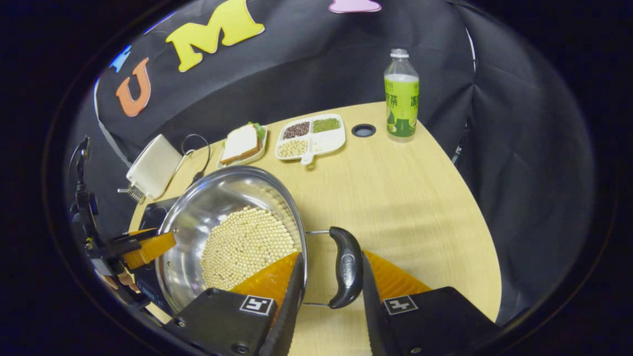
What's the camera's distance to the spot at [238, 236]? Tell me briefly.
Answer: Roughly 24.5 centimetres.
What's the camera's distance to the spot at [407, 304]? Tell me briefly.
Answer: Roughly 5.5 centimetres.
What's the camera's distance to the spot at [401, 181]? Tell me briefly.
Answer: Roughly 27.2 centimetres.
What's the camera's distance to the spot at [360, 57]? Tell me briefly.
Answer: Roughly 46.5 centimetres.
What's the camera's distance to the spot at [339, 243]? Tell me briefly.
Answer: Roughly 13.2 centimetres.
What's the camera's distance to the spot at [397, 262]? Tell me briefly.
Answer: Roughly 18.8 centimetres.
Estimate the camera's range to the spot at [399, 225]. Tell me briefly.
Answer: 22.3 centimetres or so.
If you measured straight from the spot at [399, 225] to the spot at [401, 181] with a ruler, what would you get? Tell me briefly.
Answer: 8.8 centimetres
